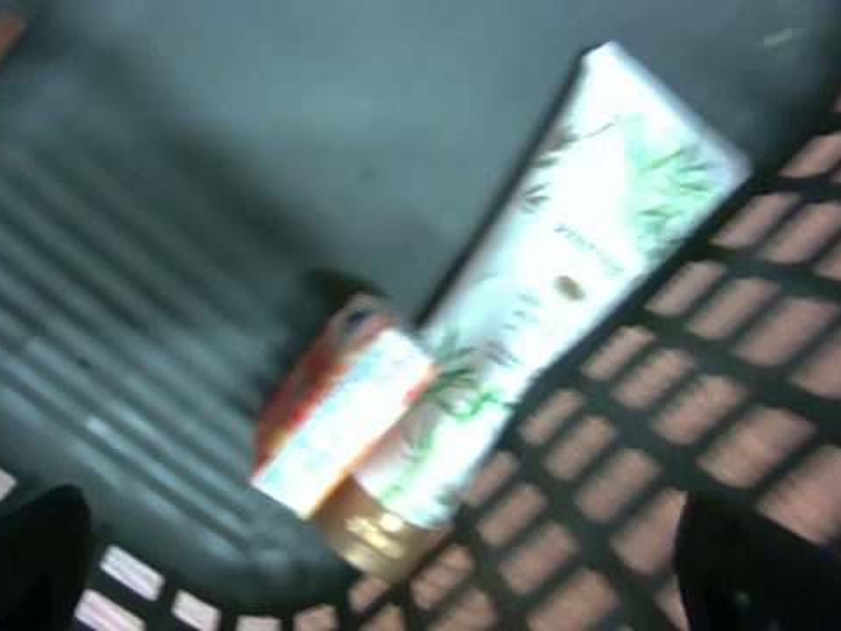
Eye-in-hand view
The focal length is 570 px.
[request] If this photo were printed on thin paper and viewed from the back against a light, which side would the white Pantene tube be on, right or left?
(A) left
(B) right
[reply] A
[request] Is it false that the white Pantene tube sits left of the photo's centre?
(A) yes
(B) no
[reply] A
